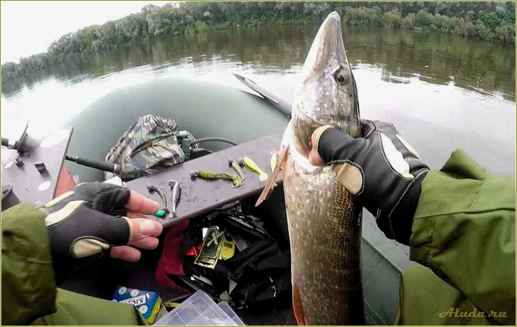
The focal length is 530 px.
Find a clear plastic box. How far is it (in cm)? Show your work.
Position in the image: (200, 313)
Endpoints: (154, 323), (235, 312)
Apparent size = sqrt((235 - 154)^2 + (323 - 312)^2) = 82 px
True size ≈ 16.8 cm
Distance from the camera = focal length * true size / apparent size = 530 * 16.8 / 82 = 108.6 cm
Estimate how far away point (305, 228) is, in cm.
97.3
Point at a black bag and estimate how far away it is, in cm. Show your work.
Position in the image: (245, 265)
Endpoints: (184, 235), (289, 287)
Apparent size = sqrt((289 - 184)^2 + (287 - 235)^2) = 117 px
True size ≈ 26.7 cm
Distance from the camera = focal length * true size / apparent size = 530 * 26.7 / 117 = 120.9 cm
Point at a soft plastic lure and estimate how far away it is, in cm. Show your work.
Position in the image: (218, 176)
Endpoints: (190, 172), (243, 182)
Apparent size = sqrt((243 - 190)^2 + (182 - 172)^2) = 54 px
True size ≈ 12.2 cm
Distance from the camera = focal length * true size / apparent size = 530 * 12.2 / 54 = 119.7 cm
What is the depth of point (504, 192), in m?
0.701
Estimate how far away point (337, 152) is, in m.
0.882
